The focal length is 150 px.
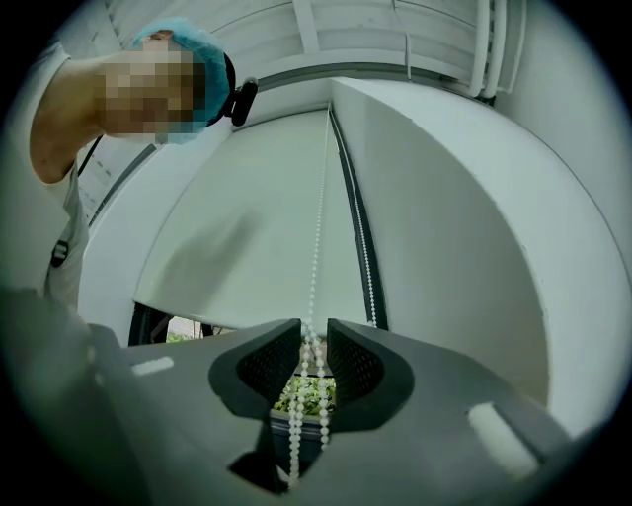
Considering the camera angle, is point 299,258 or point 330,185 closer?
point 299,258

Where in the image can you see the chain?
(316, 238)

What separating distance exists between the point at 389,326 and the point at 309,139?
2.249ft

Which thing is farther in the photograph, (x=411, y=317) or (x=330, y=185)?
(x=330, y=185)

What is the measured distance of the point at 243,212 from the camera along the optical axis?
1.243ft

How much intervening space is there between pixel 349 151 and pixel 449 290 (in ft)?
1.696

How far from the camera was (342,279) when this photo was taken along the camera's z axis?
26.1 cm

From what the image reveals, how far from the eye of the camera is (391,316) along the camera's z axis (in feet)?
0.665

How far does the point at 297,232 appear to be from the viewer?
0.319m

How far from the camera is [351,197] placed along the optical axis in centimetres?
35.1

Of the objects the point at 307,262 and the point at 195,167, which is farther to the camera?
the point at 195,167

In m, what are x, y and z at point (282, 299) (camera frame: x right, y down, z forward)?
(-0.061, 0.087, 0.256)

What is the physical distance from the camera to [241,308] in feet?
0.869

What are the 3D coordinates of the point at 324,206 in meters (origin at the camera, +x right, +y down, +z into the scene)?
(0.018, -0.107, 0.346)

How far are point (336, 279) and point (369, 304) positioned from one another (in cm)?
7.2

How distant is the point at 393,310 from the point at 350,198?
0.877 ft

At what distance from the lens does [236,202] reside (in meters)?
0.408

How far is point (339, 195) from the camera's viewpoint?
1.171 feet
